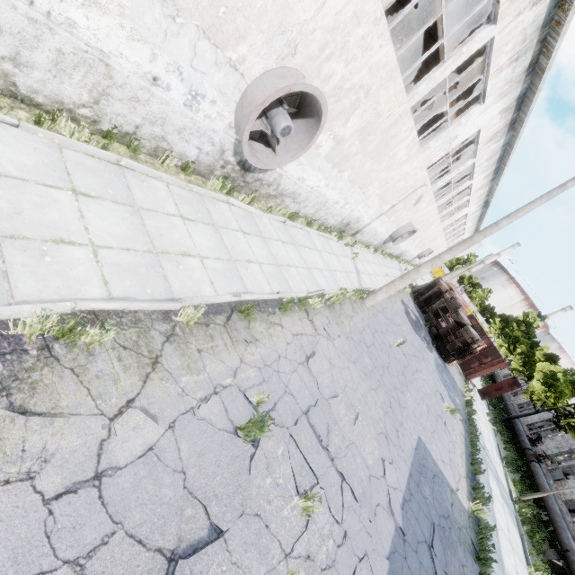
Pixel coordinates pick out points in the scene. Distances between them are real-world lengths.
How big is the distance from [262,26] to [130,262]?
4.81 metres

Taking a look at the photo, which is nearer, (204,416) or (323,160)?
(204,416)

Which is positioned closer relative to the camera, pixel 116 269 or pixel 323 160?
pixel 116 269

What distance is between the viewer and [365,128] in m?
9.14

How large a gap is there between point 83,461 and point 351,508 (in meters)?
4.56

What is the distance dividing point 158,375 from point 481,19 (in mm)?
17660

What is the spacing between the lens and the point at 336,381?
7340 mm

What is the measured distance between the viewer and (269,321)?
21.3ft

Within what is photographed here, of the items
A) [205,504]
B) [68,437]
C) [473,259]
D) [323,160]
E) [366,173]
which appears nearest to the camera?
[68,437]

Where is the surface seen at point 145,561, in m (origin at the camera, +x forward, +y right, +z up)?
(2.74, -1.36, -2.61)

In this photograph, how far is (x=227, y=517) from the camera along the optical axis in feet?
11.3

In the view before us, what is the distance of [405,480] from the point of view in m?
7.30

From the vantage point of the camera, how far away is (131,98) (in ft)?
17.1

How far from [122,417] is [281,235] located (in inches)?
298

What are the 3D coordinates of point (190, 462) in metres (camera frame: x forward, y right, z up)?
(3.55, -1.19, -2.16)

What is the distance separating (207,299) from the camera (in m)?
5.12

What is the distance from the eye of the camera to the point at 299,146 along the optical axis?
7.65 metres

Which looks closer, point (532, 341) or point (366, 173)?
point (366, 173)

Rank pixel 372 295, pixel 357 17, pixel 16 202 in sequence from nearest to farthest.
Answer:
pixel 16 202
pixel 357 17
pixel 372 295

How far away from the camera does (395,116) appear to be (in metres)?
9.35

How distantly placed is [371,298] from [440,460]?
20.8ft

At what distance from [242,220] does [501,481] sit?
59.3ft

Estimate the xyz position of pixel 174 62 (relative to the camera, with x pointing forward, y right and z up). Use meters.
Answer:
(5.04, -1.97, 3.94)
